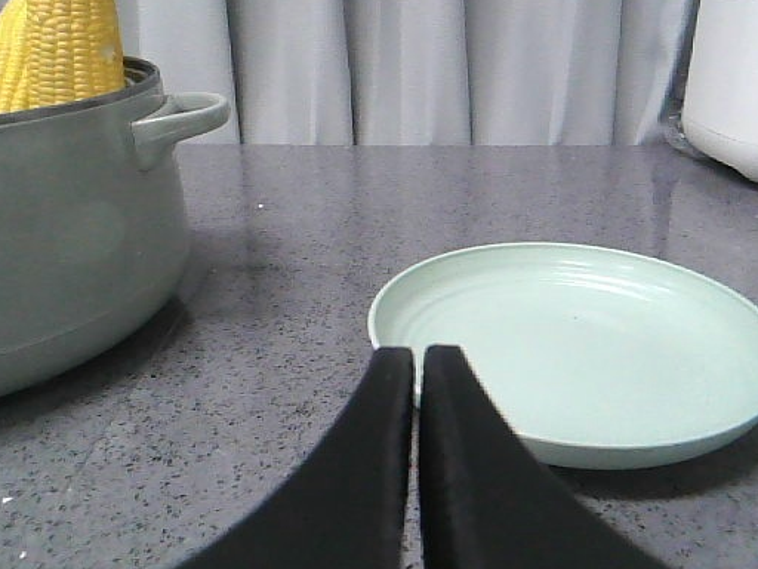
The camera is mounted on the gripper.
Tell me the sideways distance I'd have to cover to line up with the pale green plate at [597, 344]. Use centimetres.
9.4 cm to the right
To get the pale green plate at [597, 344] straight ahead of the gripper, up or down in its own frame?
down
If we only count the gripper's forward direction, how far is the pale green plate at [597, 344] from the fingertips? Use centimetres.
23.1 cm
